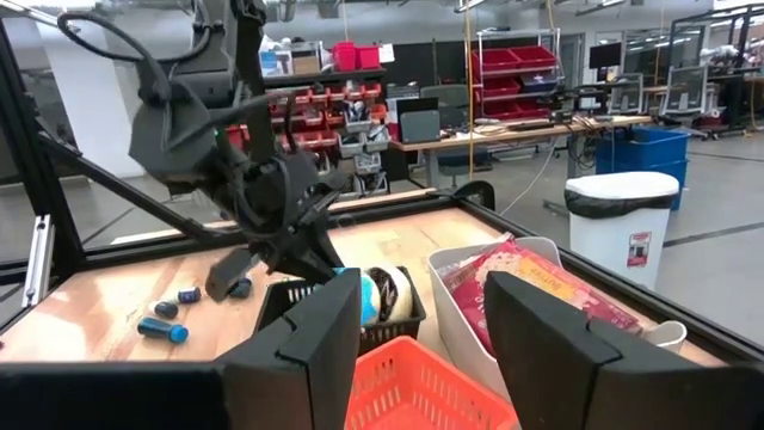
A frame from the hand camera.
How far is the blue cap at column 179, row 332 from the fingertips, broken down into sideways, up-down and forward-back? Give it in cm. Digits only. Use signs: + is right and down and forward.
[-23.4, 20.7, 25.1]
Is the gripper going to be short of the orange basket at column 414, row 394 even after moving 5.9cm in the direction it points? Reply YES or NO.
YES.
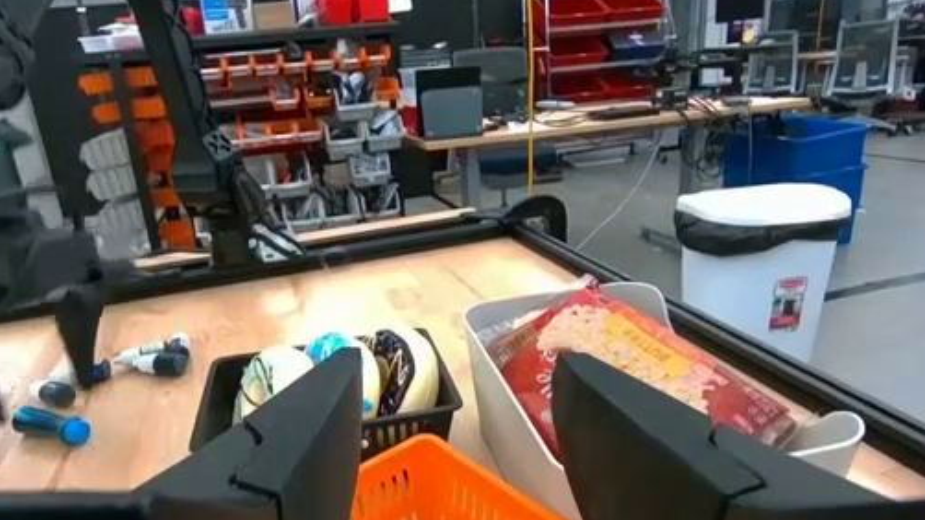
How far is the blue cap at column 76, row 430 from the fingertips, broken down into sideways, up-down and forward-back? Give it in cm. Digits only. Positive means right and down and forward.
[-23.8, 19.7, 25.6]
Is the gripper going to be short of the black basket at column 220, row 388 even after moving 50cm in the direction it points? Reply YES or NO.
NO.
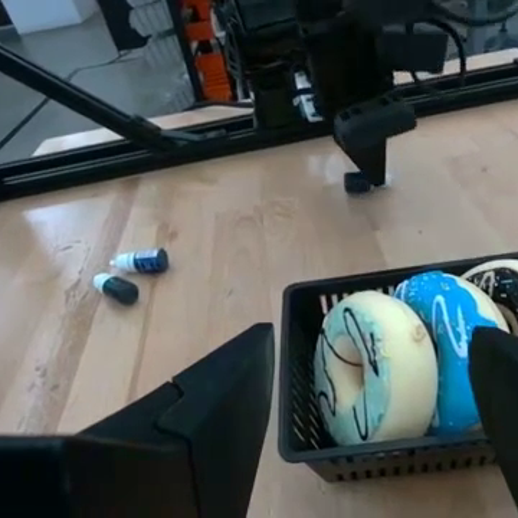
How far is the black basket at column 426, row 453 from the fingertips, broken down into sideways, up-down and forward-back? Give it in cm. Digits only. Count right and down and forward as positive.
[3.3, 9.2, 6.3]
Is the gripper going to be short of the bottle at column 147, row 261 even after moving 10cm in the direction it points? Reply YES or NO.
YES.
